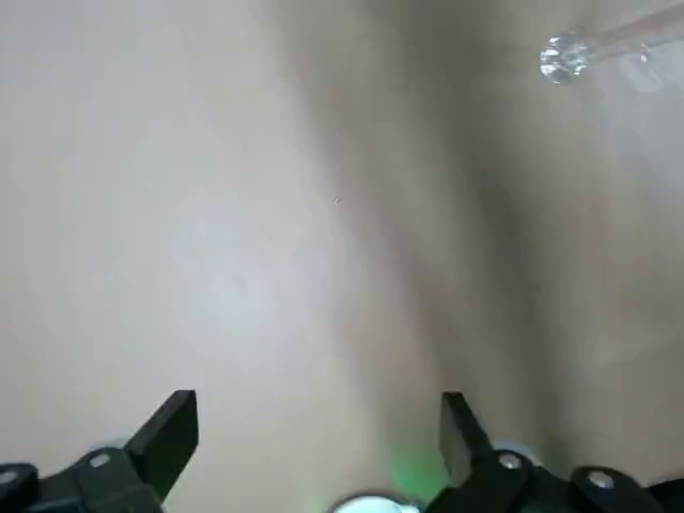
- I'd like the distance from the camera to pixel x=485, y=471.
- ~9.3 cm
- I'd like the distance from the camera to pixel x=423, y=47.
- ~50.6 cm
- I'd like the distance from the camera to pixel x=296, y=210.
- ~53.2 cm
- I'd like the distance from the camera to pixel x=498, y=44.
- ~51.9 cm
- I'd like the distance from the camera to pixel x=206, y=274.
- ~53.4 cm
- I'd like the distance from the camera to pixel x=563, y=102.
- ~55.2 cm
